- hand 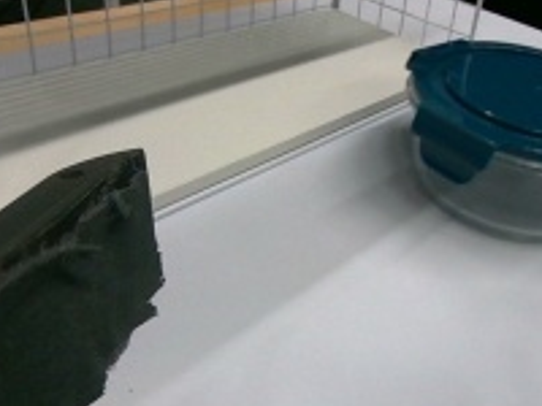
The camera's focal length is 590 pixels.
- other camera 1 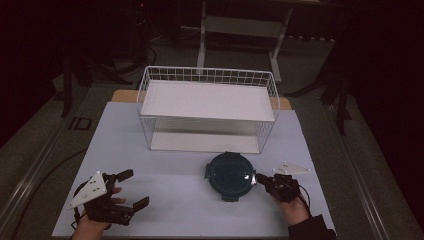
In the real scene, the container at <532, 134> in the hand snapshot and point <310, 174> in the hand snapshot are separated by 13.4 cm, point to point.
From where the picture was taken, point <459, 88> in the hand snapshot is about 31.0 cm away.
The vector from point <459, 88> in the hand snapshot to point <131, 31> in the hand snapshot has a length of 29.1 cm.
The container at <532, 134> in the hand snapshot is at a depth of 27.8 cm.
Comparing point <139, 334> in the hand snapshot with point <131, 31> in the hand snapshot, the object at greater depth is point <131, 31> in the hand snapshot.
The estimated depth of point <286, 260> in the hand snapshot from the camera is 29.6 cm.
